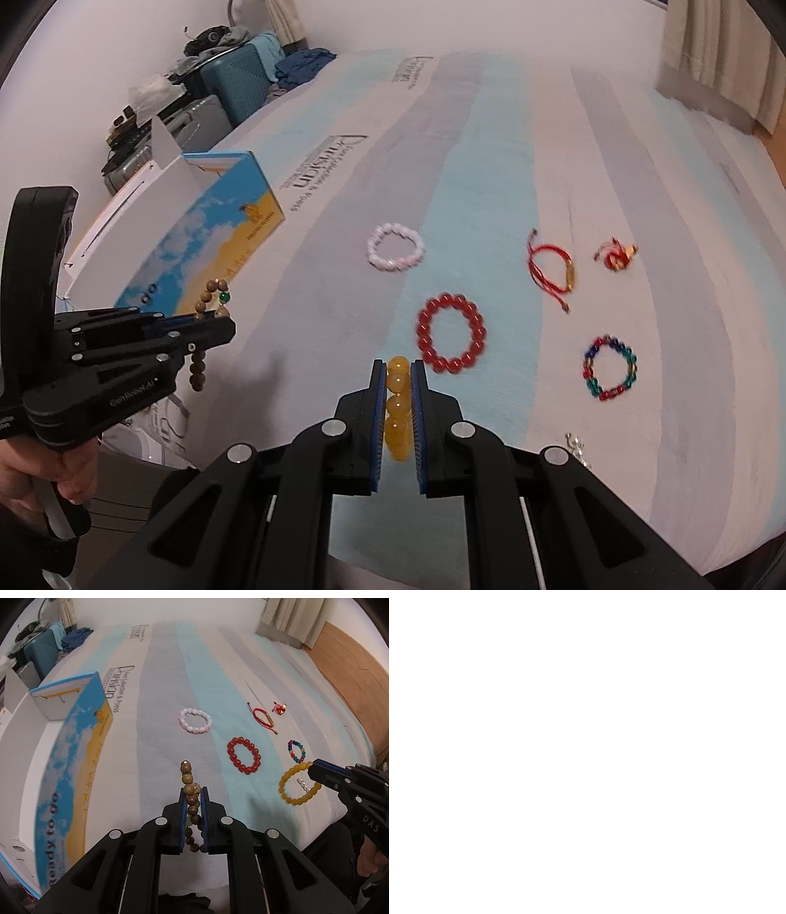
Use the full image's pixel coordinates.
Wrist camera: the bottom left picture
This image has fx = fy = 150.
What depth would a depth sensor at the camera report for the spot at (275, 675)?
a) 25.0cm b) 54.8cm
b) 54.8cm
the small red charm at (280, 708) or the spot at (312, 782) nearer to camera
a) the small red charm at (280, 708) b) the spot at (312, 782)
b) the spot at (312, 782)
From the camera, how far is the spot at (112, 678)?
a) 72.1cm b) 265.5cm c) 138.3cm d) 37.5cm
d) 37.5cm
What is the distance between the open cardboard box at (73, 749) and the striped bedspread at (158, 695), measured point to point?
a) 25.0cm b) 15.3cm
a) 25.0cm
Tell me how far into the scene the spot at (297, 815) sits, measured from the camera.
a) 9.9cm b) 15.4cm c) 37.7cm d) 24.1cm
d) 24.1cm
